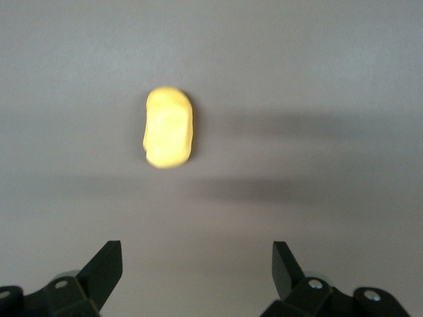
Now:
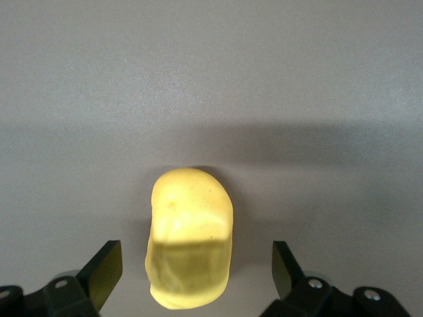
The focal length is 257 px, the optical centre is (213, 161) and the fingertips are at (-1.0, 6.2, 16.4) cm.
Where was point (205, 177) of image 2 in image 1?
[179, 92]
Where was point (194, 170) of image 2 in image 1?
[174, 88]
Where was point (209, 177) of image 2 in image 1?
[182, 94]
